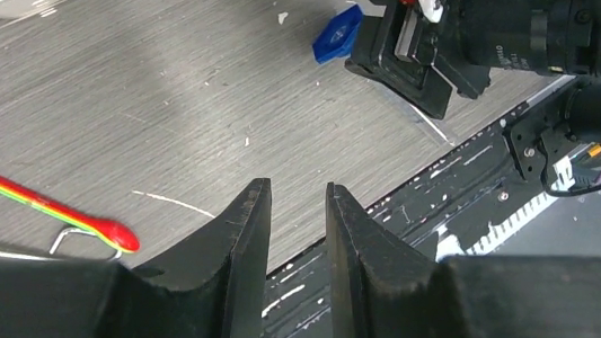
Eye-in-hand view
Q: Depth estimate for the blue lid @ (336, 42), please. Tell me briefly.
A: Depth: 35.4 cm.
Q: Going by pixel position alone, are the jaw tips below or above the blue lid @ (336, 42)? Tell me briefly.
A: In the 2D image, the jaw tips are below the blue lid @ (336, 42).
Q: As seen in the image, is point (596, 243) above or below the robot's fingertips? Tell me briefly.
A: In the image, point (596, 243) is below the robot's fingertips.
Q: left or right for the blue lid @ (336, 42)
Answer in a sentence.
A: I'm going with right.
